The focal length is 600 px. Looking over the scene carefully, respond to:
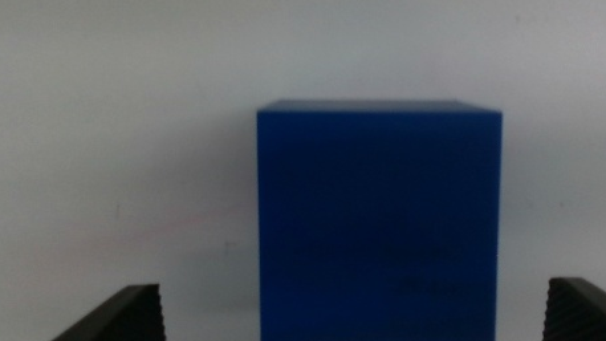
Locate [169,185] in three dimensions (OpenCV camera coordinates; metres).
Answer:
(-0.039, 0.004, 0.178)

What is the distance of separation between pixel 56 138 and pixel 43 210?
0.072 ft

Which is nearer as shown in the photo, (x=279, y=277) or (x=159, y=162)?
(x=279, y=277)

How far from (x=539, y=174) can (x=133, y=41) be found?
121mm

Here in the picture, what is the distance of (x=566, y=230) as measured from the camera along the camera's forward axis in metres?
0.17

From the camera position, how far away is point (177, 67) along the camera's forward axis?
170mm

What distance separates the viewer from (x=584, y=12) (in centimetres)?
16.1

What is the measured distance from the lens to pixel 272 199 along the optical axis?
12.7cm

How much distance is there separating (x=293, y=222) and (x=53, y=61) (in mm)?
91

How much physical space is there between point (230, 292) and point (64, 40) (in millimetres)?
86

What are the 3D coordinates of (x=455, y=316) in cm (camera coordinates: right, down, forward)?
(3.3, 3.2, 12.9)

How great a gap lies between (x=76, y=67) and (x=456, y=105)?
10.6 cm

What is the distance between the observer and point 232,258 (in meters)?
0.18

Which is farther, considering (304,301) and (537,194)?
(537,194)

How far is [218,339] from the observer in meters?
0.19

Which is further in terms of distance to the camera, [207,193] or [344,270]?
[207,193]

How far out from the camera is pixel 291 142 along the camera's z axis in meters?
0.12

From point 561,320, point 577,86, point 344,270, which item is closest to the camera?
point 561,320

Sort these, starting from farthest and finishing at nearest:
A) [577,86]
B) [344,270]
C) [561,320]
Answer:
1. [577,86]
2. [344,270]
3. [561,320]

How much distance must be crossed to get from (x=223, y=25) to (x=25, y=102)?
0.06 meters

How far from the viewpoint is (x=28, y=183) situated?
18.0 centimetres

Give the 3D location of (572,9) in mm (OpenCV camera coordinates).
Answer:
(74, -44, 161)

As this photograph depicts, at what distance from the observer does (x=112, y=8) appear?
0.17m
